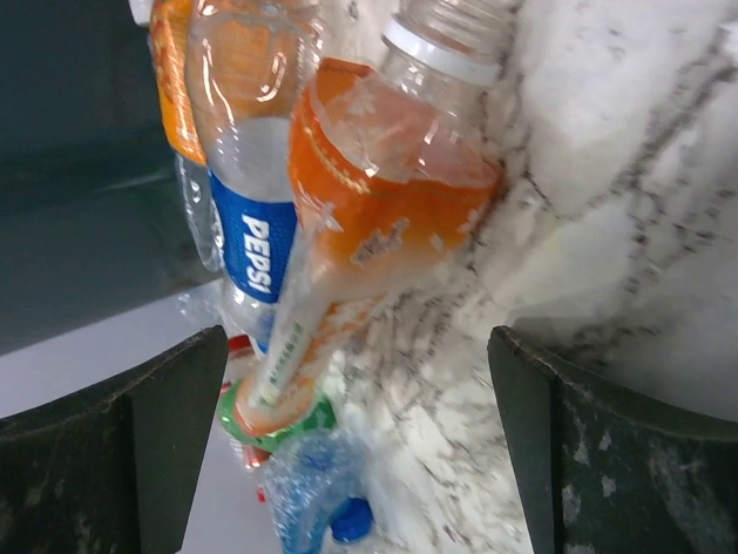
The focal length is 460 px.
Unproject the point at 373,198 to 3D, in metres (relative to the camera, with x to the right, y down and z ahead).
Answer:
(0.001, -0.019, 0.111)

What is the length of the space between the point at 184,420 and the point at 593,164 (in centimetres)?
11.8

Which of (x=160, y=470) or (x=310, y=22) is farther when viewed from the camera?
(x=310, y=22)

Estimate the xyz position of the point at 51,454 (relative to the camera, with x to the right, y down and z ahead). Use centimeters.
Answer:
(-4.9, 2.7, 7.0)

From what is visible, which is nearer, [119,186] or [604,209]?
[604,209]

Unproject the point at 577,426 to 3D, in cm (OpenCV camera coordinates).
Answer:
(3.8, 2.7, 8.3)

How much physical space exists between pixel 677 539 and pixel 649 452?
0.039 feet

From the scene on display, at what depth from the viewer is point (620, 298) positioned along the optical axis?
0.110 metres

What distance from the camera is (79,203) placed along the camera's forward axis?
30.5cm

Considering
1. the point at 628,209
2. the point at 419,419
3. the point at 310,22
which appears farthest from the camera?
the point at 419,419

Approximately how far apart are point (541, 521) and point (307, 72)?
0.156 meters

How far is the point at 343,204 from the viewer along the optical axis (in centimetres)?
11.3

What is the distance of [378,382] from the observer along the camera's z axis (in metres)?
0.257

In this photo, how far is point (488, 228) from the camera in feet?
0.469

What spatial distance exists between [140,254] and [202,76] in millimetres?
284

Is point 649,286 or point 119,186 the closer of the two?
point 649,286

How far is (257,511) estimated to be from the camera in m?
0.698

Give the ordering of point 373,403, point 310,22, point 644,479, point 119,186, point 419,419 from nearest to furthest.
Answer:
point 644,479
point 310,22
point 419,419
point 373,403
point 119,186

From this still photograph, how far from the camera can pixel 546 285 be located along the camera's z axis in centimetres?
12.9

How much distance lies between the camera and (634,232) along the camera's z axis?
0.333 feet

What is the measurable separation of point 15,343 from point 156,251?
16.6cm

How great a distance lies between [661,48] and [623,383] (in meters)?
0.077

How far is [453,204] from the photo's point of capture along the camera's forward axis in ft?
0.402
